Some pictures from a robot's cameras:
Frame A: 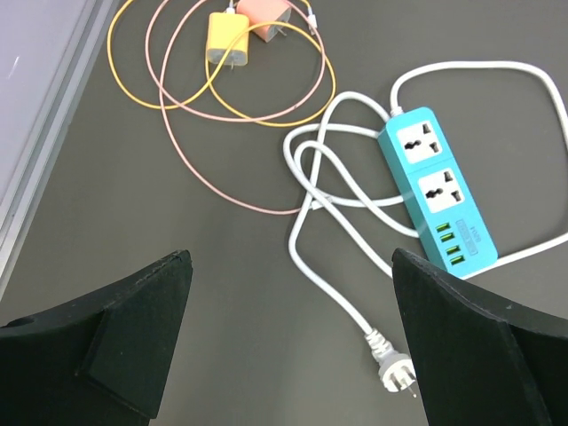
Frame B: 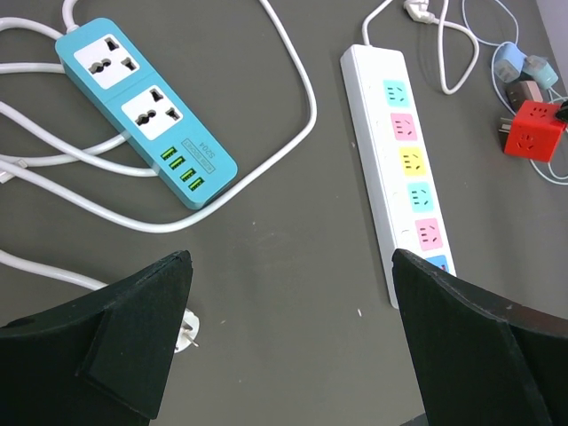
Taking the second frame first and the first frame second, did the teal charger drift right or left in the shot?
right
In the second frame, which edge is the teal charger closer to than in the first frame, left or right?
left
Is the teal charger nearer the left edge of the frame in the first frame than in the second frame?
no
